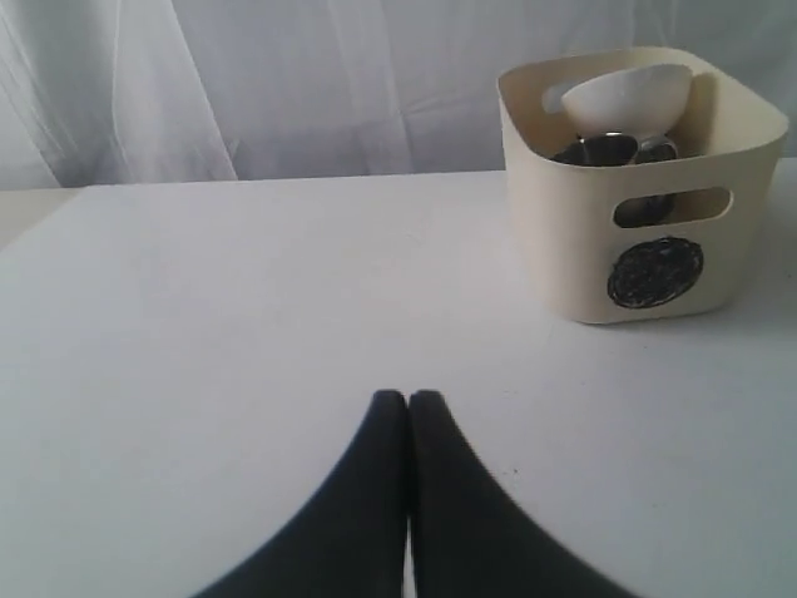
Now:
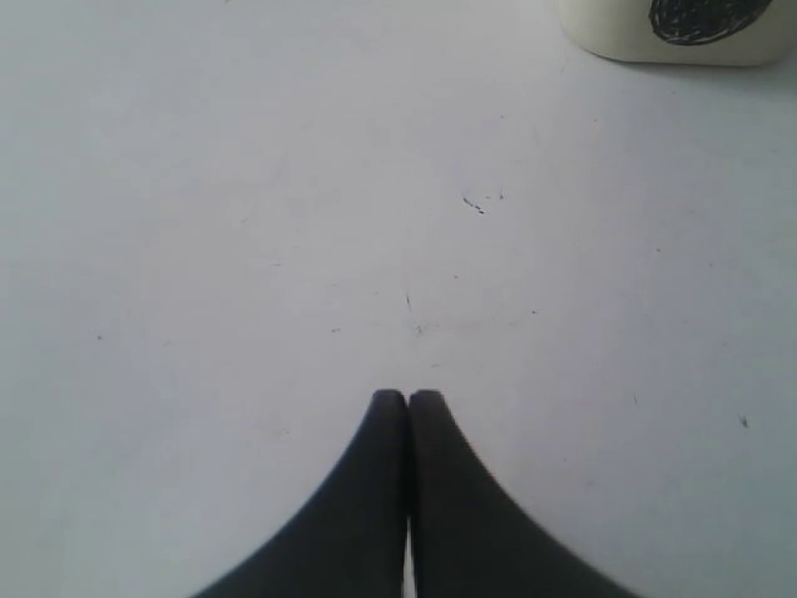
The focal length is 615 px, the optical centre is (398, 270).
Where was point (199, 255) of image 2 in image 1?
hidden
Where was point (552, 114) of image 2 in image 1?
[550, 382]
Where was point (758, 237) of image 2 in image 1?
[739, 477]
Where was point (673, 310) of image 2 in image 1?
[678, 562]
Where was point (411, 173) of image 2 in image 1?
hidden
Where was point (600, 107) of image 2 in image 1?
[588, 368]
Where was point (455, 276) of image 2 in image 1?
hidden
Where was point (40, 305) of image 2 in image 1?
out of view
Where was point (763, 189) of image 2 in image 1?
[736, 428]
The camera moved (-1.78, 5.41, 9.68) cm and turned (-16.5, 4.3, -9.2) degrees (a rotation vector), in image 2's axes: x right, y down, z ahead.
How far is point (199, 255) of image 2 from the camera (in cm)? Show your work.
Same point in image 1: hidden, so can't triangulate
Depth by eye ≈ 27.6 cm
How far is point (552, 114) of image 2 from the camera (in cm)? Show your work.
Same point in image 1: (550, 382)
Lens distortion: small
With the camera's turn undone = (550, 382) rotated by (16.5, -4.3, 9.2) degrees = (495, 222)
Shift in y = 222 − 114 = 108 px
Pixels from centre = 222 − 270 = -48 px
Depth = (focal length × move down − pixels from centre × move ahead) ÷ shift = (615 × 5.41 − (-48) × 9.68) ÷ 108 = (3327.15 − (-464.64)) ÷ 108 = 3791.79 ÷ 108 = 35.1 cm
